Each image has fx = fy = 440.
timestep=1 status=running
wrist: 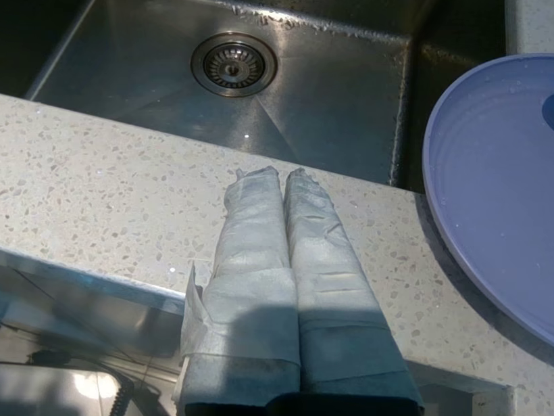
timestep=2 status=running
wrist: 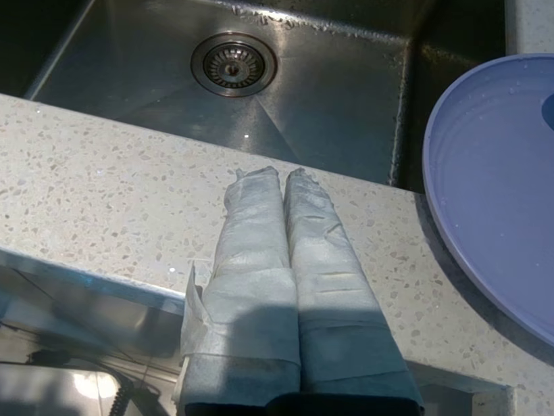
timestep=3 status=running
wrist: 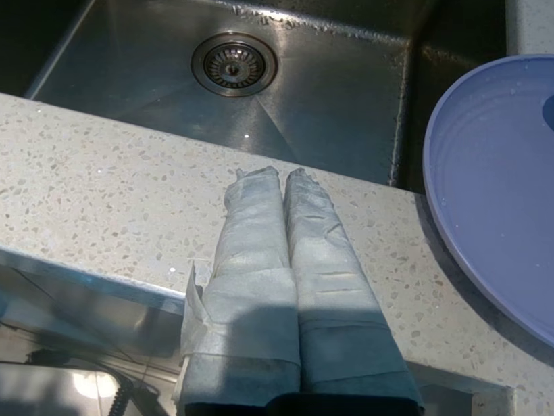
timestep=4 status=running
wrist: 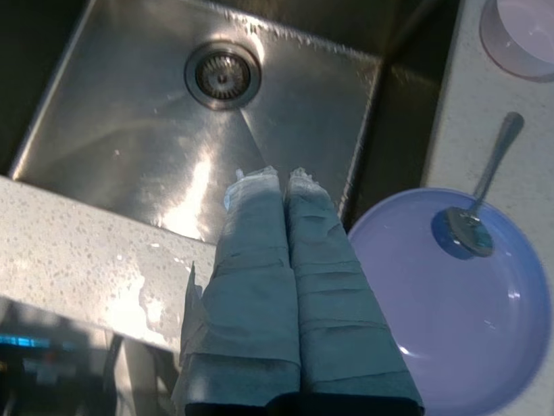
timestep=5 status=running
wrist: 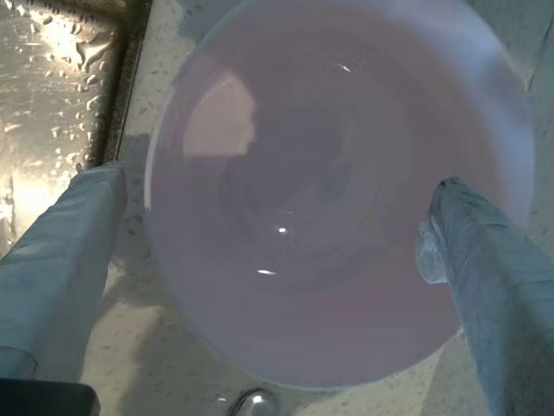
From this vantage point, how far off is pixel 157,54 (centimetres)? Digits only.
14.7

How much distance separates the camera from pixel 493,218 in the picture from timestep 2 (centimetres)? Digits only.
26.0

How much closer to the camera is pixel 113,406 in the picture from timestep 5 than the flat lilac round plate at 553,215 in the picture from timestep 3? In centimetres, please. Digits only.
9.8

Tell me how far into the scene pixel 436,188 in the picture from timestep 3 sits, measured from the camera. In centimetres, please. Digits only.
25.4

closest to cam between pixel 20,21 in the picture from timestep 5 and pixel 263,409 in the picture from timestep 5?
pixel 263,409 in the picture from timestep 5

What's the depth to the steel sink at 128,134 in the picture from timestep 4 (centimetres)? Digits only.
62.7

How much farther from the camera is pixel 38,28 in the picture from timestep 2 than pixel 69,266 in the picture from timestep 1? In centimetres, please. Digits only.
29.6

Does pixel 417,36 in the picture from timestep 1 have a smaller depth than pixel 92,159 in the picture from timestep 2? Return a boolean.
False

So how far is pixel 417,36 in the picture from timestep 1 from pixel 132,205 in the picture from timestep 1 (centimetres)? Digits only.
52.4

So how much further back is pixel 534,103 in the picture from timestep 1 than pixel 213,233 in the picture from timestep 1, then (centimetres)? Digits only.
5.4

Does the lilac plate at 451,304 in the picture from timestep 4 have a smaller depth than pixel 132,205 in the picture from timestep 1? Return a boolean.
False

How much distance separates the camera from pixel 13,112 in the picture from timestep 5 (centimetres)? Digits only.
32.7

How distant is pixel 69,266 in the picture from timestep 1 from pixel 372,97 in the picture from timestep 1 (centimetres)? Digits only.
47.0

